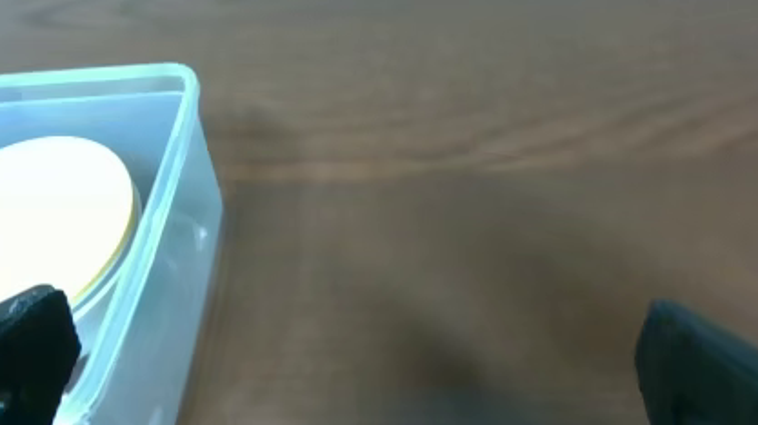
[request] Tell me how far the end effector's fingertips are from the container at (128, 108).
[reply] Approximately 25.2 centimeters.
